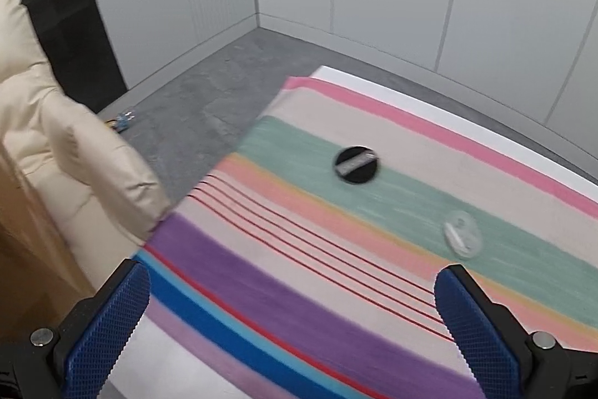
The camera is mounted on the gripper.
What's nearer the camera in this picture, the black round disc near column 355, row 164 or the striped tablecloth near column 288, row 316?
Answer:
striped tablecloth
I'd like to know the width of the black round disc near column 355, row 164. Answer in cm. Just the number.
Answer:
5.6
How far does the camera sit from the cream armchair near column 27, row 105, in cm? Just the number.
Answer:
45.8
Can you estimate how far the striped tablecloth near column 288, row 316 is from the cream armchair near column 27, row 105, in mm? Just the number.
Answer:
539
